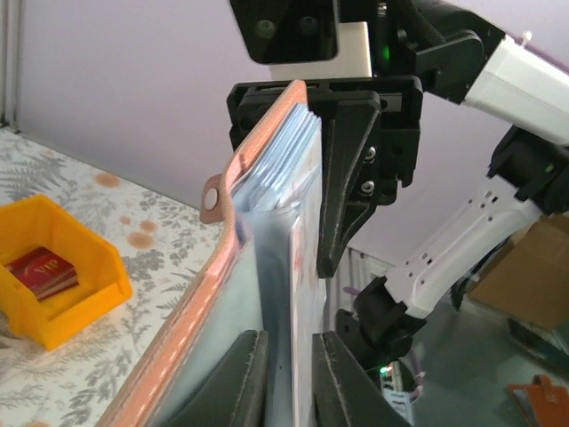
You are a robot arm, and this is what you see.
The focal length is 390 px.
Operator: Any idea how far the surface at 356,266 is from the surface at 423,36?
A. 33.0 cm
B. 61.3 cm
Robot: B. 61.3 cm
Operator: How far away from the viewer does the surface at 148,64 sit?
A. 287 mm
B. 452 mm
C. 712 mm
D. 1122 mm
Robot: C. 712 mm
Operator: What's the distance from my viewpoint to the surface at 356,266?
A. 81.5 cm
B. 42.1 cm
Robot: A. 81.5 cm
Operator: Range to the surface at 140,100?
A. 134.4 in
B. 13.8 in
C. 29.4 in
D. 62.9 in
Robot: C. 29.4 in
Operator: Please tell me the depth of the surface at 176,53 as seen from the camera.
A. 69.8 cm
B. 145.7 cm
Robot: A. 69.8 cm
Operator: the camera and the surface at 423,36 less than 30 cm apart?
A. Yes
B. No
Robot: A. Yes
